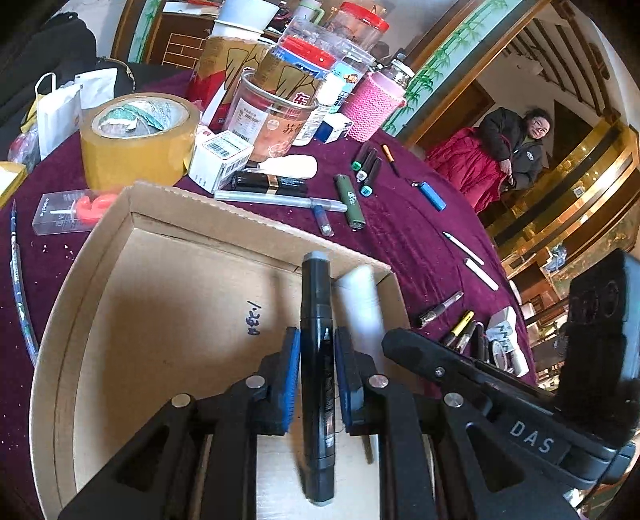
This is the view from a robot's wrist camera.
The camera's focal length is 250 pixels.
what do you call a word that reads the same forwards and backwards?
A palindrome

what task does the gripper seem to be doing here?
Putting a black marker in a box, or taking it out

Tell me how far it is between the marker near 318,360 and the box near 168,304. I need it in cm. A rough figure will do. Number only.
9

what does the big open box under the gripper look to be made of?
Cardboard

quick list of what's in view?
A gripper, an open box, markers and pens, a roll of tape, plastic tubs, a purple tablecloth and a person in a dark jacket.

